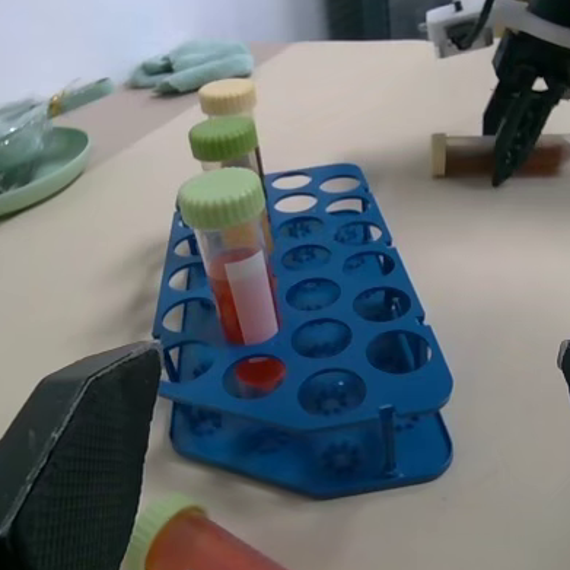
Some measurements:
Any idea how wide the green cap at [223, 198] is in inches? Return JSON.

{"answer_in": 1.3}

depth of the green cap at [223, 198]
(Unit: inches) Return JSON.

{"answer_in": 8.5}

